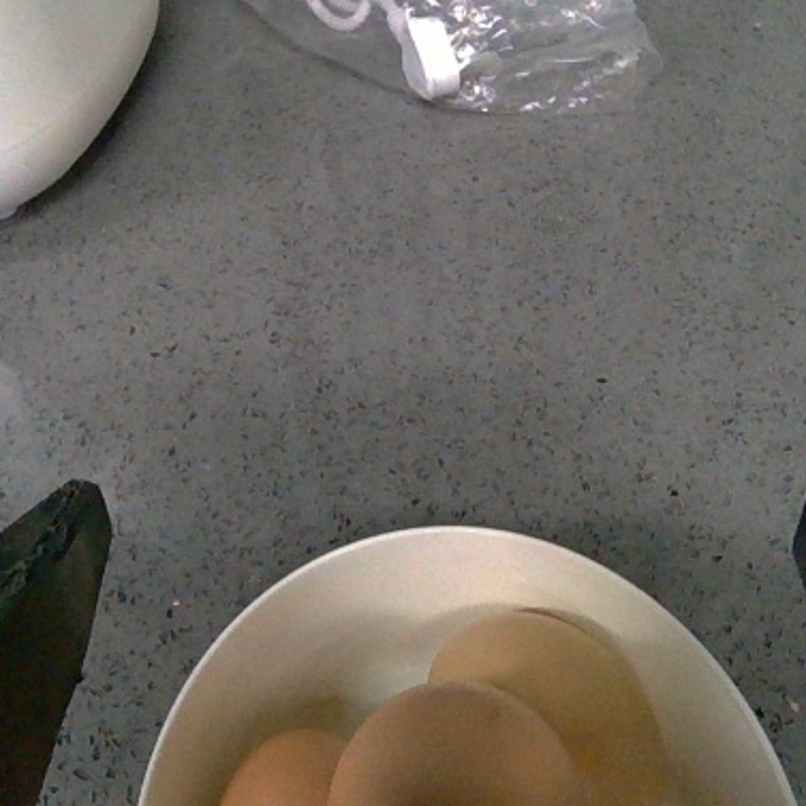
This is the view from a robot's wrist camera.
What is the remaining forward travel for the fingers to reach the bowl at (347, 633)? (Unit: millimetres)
52 mm

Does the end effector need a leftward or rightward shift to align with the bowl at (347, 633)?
Left

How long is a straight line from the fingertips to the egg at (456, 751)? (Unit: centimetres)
4.6 cm

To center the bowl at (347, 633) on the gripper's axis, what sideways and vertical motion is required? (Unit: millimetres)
Left by 12 mm, down by 85 mm

